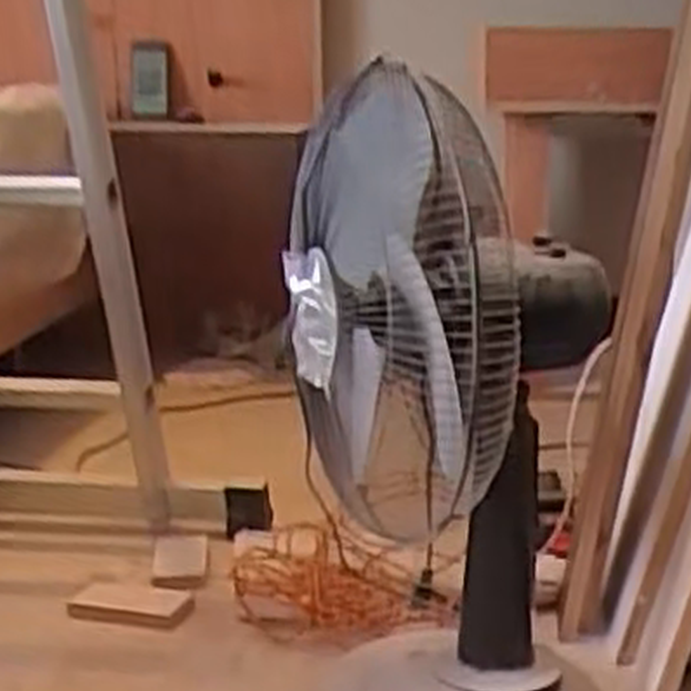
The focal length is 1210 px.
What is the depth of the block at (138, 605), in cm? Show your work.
Edge pixels: (72, 596), (191, 611)
Real size ≈ 14.3 cm
Size in the image = √((191 − 72)² + (611 − 596)²) = 120 px
Depth = focal length × real size ÷ size in the image = 1210 × 14.3 ÷ 120 = 144.2 cm
